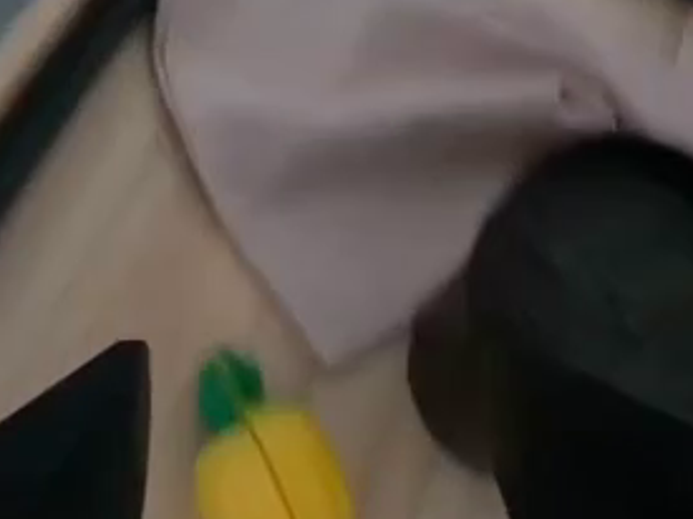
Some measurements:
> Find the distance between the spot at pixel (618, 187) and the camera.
Roughly 0.281 meters
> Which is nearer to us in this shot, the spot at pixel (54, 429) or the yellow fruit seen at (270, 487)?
The spot at pixel (54, 429)
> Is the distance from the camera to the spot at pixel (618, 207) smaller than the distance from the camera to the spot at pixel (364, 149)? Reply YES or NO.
YES
